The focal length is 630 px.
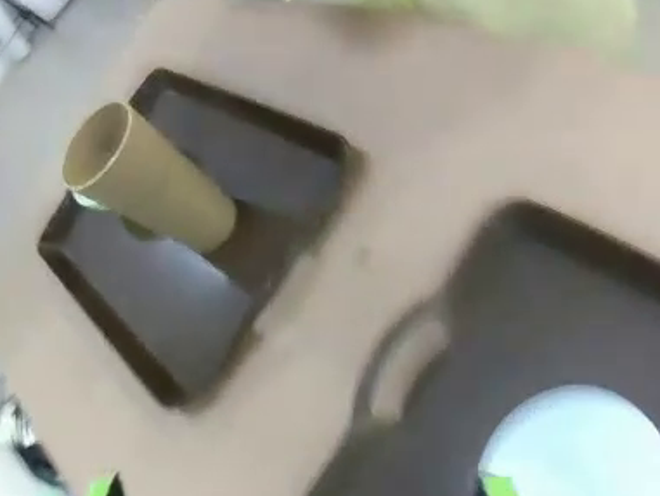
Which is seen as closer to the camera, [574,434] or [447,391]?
[574,434]

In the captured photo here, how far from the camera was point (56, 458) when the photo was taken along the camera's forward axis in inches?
23.54

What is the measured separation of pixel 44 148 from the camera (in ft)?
9.060

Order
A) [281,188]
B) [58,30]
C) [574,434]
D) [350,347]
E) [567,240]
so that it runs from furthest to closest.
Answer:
[58,30], [281,188], [350,347], [567,240], [574,434]

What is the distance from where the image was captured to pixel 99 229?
27.81 inches

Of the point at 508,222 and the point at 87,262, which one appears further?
the point at 87,262

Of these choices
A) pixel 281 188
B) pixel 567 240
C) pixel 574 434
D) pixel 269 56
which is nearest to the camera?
pixel 574 434

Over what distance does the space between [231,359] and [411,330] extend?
0.177 m

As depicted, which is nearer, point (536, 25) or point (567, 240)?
point (567, 240)

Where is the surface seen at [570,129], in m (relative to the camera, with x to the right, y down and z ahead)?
(0.183, -0.093, 0.451)

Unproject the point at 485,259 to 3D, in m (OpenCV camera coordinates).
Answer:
(0.110, 0.007, 0.434)

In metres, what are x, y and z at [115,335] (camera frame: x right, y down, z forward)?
(-0.213, 0.085, 0.594)

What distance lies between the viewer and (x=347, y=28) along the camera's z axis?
629 millimetres

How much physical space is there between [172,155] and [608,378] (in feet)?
1.233

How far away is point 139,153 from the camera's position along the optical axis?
47.8 cm

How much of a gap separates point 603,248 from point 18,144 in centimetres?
317.3

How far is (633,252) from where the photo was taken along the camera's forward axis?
0.363 m

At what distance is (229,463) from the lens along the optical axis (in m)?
0.487

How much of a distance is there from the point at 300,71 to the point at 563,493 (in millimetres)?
482

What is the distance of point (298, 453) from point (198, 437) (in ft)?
0.344

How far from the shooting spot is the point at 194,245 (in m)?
0.581

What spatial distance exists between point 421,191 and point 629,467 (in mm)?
275

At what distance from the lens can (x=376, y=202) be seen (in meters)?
0.521
